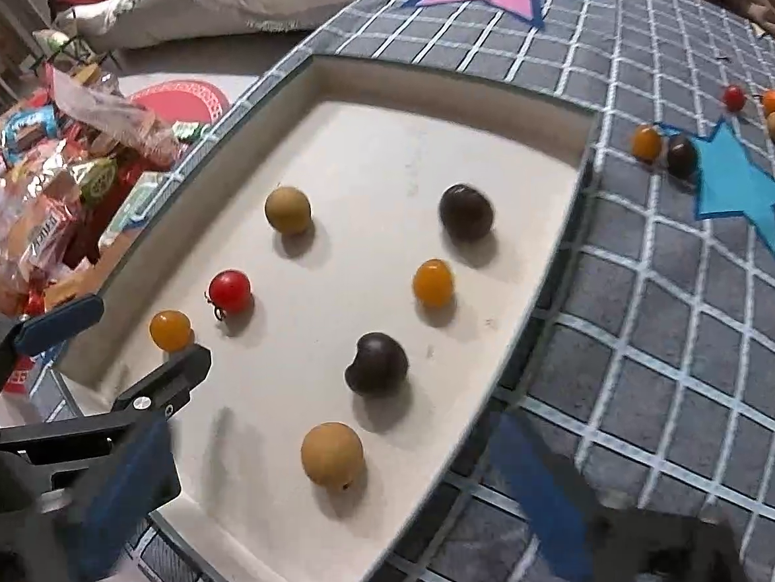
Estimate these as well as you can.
<question>What width must the gripper clear to close on the red tomato located at (230, 289)?</question>
<answer>2.5 cm</answer>
<question>Ignore everything else; how wide is the tan round fruit located at (333, 454)?</question>
<answer>2.5 cm</answer>
<question>Which would the camera see as farther away: the white tray located at (382, 149) or the cloth located at (673, 314)?</question>
<answer>The white tray</answer>
<question>Would you say the orange tomato located at (171, 331) or the tan round fruit located at (333, 454) is farther from the camera?</question>
<answer>The orange tomato</answer>
